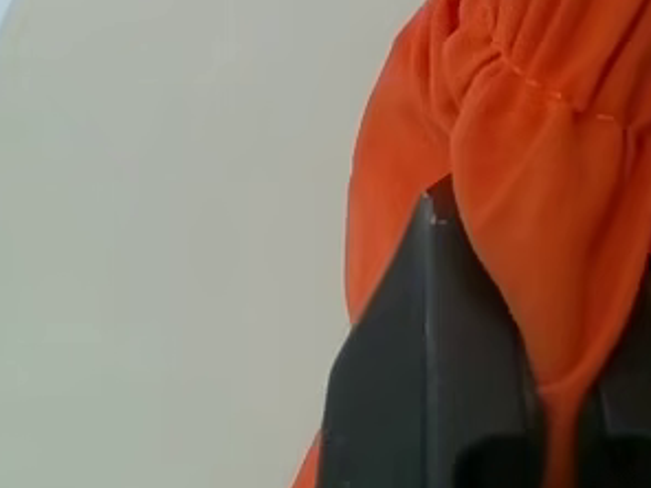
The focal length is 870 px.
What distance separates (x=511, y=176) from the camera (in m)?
0.067

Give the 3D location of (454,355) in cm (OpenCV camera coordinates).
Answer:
(0.9, 0.8, 6.3)

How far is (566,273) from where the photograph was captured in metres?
0.064

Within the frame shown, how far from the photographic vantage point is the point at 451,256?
0.227ft

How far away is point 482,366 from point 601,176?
0.017 m

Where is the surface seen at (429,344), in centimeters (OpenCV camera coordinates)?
(0.8, 0.7, 6.4)

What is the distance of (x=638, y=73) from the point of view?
0.065 meters

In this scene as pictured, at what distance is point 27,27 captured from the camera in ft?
2.202

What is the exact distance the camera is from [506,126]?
6.8 cm

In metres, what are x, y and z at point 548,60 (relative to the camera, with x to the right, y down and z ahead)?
(0.018, -0.015, 0.067)

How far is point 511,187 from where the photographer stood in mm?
66

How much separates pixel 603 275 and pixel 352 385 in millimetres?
21

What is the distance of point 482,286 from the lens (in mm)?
67

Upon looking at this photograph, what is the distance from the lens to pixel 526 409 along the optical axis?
0.201 feet
